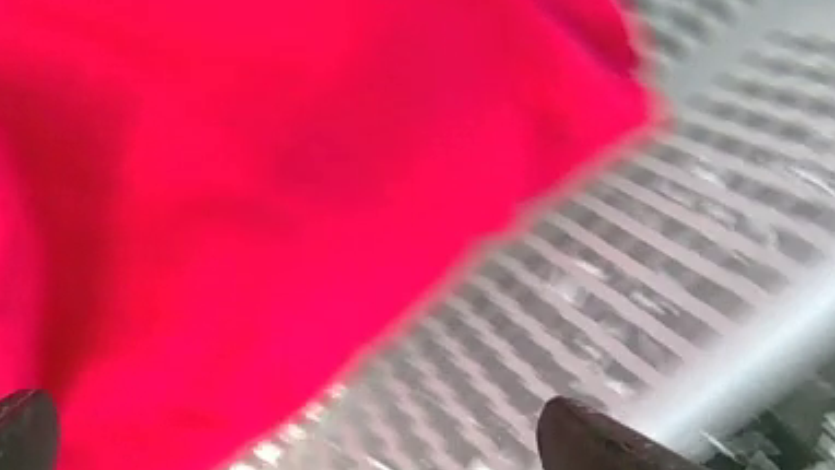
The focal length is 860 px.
<question>how far is the red cloth @ <245, 44> away from the gripper tips
In metres, please.</question>
<answer>around 0.133 m</answer>
